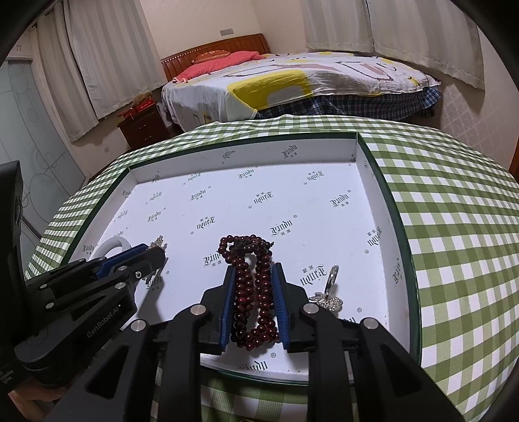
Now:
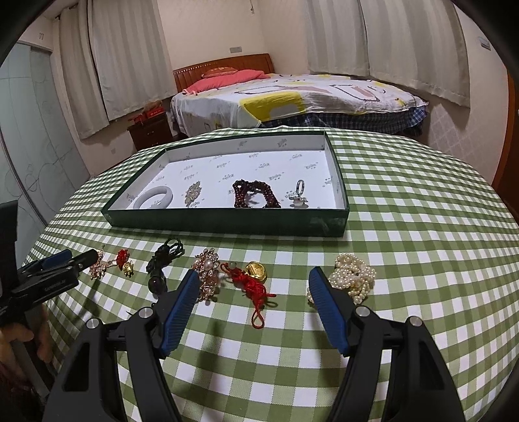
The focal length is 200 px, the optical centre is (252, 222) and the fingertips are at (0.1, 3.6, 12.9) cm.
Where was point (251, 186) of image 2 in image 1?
[246, 247]
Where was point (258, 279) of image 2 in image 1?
out of view
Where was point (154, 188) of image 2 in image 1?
[110, 239]
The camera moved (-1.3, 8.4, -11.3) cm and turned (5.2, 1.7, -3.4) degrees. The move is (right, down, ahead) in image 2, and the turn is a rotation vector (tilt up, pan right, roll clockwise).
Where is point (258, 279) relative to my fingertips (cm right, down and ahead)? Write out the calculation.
Same point in image 1: out of view, so can't triangulate
Estimated depth ≈ 15.6 cm
Right of the camera ≈ 0.4 cm
Down from the camera ≈ 4.6 cm
Offset = (right, down, depth) - fingertips = (0.4, 4.6, 15.6) - (0.1, 3.6, 12.9) = (0.3, 1.0, 2.7) cm
If I closed now, would that point be between the fingertips? no
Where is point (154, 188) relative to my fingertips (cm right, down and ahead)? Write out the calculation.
Same point in image 1: (110, 239)
Lens distortion: too large to triangulate
Estimated depth ≈ 30.1 cm
Right of the camera ≈ -16.5 cm
Down from the camera ≈ -5.7 cm
Offset = (right, down, depth) - fingertips = (-16.5, -5.7, 30.1) - (0.1, 3.6, 12.9) = (-16.6, -9.3, 17.2) cm
If I closed now, would that point be between the fingertips? no
